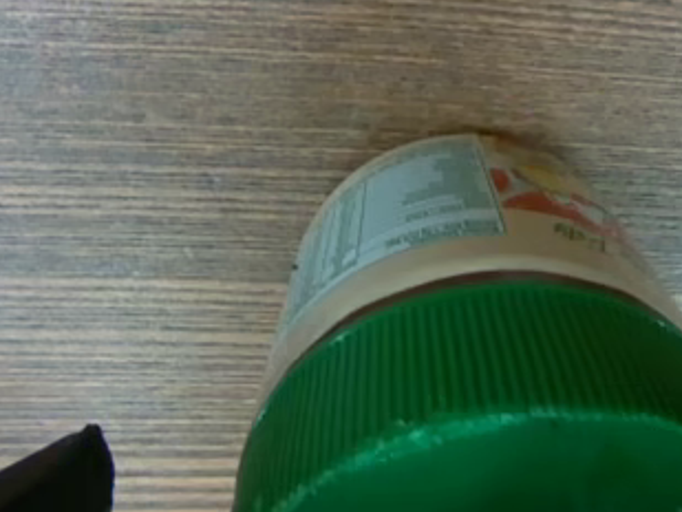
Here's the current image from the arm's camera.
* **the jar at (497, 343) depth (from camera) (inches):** 2.9
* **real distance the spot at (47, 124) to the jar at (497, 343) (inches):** 4.1
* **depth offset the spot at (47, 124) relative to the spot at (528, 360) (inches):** 2.8
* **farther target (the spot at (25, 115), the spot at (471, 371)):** spot at (25, 115)
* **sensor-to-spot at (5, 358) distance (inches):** 6.6
